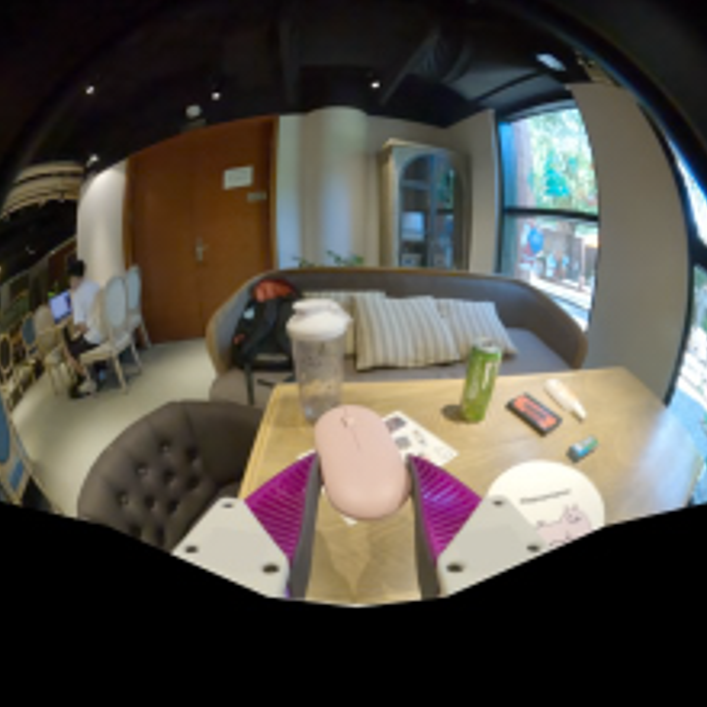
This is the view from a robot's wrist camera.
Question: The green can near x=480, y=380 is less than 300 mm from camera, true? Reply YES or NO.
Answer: NO.

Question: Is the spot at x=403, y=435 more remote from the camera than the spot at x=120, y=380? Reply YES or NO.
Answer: NO.

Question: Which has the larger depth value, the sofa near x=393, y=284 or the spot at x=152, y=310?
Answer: The spot at x=152, y=310.

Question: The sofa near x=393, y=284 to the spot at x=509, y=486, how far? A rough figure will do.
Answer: 1311 mm.

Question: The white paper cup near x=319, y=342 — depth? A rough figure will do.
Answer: 417 mm.

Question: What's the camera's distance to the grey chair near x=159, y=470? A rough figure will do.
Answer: 489 mm.

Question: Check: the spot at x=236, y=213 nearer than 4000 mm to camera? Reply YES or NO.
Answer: YES.

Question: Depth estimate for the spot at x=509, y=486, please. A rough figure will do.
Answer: 338 mm.

